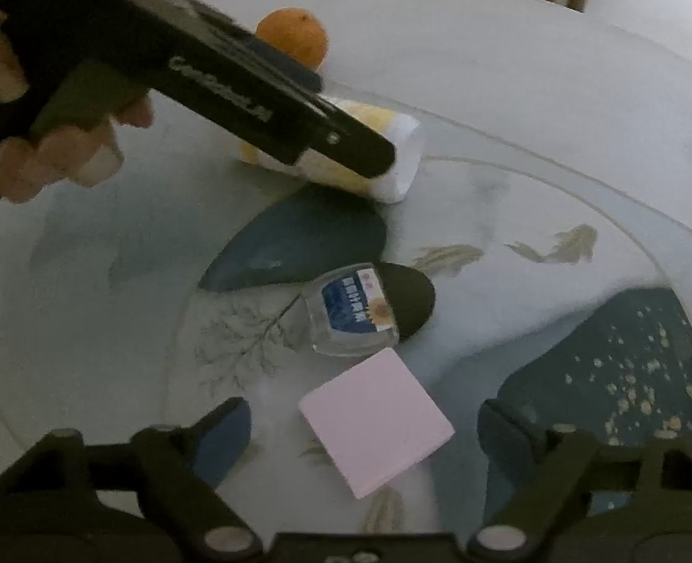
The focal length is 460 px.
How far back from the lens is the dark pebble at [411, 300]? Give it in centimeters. 18.1 cm
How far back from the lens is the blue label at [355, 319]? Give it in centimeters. 17.5 cm
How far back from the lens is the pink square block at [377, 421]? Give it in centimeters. 15.6 cm
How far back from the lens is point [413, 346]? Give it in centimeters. 18.4 cm
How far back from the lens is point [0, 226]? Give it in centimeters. 25.0 cm
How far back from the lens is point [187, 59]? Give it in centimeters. 11.6 cm
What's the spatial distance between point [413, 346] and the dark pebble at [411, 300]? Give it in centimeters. 1.9 cm
